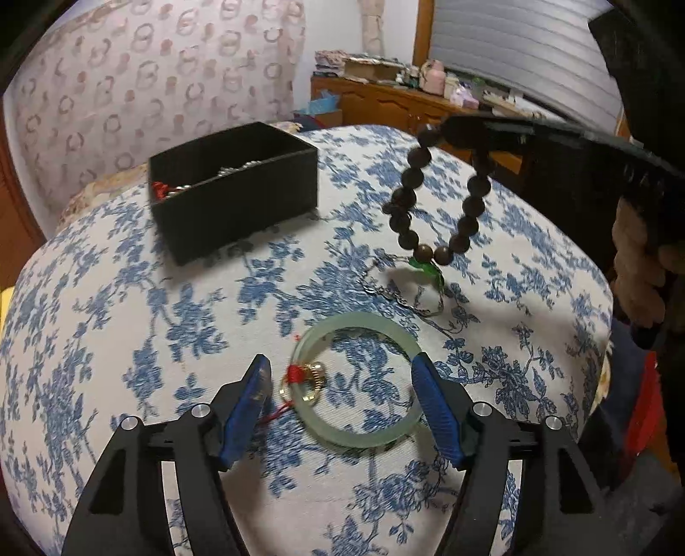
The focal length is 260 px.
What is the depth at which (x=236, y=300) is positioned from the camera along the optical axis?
15.6 centimetres

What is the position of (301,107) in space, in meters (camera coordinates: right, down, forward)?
(-0.348, -1.569, 1.842)

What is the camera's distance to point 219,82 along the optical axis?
1305 millimetres

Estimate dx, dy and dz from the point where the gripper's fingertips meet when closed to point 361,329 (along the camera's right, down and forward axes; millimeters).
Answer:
(11, -13, 18)

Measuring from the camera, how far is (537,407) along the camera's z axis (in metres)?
0.117

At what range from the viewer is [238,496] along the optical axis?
0.281 ft

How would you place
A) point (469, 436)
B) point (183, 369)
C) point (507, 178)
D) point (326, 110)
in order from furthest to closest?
point (326, 110) > point (507, 178) > point (183, 369) > point (469, 436)

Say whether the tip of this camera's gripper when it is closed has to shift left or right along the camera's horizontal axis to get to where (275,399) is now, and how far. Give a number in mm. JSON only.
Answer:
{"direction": "left", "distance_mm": 32}

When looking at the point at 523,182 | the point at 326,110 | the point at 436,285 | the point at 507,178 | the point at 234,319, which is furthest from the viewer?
the point at 326,110

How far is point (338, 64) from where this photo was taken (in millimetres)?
1444

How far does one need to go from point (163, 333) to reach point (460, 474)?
185 millimetres

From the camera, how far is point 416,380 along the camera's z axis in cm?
10.5

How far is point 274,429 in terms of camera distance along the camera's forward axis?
110 millimetres

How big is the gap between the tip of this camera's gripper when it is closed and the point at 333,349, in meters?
0.011

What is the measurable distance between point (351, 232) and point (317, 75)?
2.250 m

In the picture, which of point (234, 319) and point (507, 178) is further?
point (507, 178)

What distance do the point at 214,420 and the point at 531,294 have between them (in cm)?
22.7

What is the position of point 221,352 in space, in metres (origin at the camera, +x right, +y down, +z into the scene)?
(-0.067, 0.034, 0.133)

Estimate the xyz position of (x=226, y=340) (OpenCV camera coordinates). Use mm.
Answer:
(-66, 28, 138)

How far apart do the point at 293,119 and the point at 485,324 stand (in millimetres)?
1574

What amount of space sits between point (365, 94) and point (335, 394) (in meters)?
1.855

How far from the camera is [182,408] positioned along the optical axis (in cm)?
10.9

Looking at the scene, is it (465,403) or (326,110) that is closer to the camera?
(465,403)

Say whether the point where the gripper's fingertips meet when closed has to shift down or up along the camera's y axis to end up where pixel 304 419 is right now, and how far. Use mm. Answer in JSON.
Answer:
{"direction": "down", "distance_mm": 25}

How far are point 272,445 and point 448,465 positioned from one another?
85 mm

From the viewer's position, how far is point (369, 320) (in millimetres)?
148
